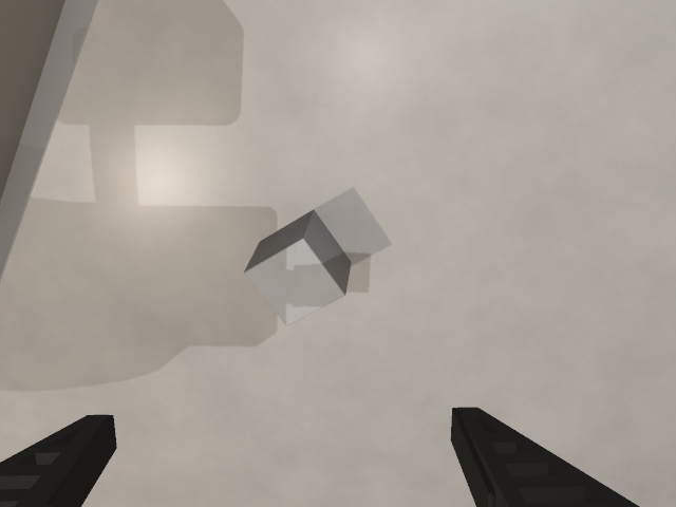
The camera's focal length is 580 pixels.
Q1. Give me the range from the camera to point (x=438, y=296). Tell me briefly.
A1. Point (x=438, y=296) appears at a camera distance of 15.1 inches.

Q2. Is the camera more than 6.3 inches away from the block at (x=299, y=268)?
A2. yes

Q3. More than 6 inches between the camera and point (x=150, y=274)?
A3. yes

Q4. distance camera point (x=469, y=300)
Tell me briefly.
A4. From the lens, point (x=469, y=300) is about 15.1 inches away.

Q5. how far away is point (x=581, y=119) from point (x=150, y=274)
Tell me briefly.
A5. Measured in 3D, the distance from point (x=150, y=274) to point (x=581, y=119) is 11.4 inches.

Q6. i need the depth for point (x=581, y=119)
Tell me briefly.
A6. The depth of point (x=581, y=119) is 12.7 inches.

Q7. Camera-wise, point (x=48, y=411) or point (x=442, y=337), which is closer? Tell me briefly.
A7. Checking point (x=48, y=411) against point (x=442, y=337), the one with less depth is point (x=442, y=337).

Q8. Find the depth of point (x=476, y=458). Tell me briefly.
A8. From where the picture was taken, point (x=476, y=458) is about 4.7 inches away.

